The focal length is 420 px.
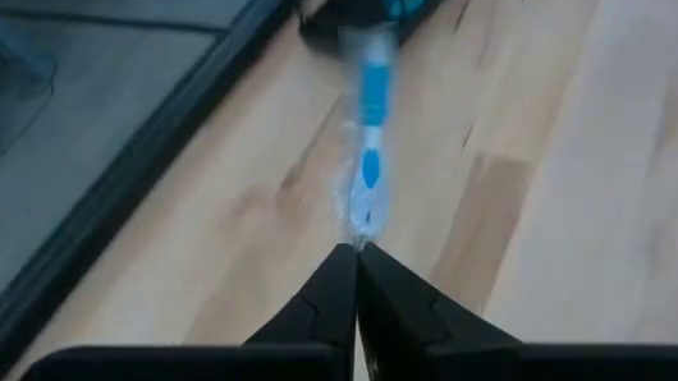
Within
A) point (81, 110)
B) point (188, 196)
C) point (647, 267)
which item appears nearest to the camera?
point (647, 267)

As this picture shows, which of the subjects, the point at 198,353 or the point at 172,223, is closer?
the point at 198,353

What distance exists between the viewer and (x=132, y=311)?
0.232 m

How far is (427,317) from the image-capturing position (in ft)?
0.218

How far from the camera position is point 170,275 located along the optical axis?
9.41 inches

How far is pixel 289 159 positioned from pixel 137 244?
0.370ft

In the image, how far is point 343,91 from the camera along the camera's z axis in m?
0.285

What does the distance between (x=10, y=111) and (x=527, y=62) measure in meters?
2.910

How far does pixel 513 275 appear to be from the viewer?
184 mm

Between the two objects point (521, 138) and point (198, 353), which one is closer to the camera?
point (198, 353)

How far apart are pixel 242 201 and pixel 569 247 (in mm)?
176

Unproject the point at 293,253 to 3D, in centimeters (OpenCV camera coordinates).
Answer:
(-2.5, 3.4, 22.3)

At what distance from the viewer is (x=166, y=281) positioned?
0.778 feet

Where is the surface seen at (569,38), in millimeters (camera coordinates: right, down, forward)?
(137, -90, 250)

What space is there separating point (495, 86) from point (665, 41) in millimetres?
88

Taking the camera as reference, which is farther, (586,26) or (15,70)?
(15,70)

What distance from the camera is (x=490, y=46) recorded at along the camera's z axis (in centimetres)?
26.6

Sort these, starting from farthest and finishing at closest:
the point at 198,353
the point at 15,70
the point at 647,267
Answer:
the point at 15,70 > the point at 647,267 > the point at 198,353

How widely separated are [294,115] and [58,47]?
304.2 cm

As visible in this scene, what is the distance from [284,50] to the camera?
332 mm

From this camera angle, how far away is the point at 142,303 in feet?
0.765

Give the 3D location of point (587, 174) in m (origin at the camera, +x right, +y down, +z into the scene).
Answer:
(0.117, -0.008, 0.200)

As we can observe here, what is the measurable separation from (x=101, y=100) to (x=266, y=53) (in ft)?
6.864
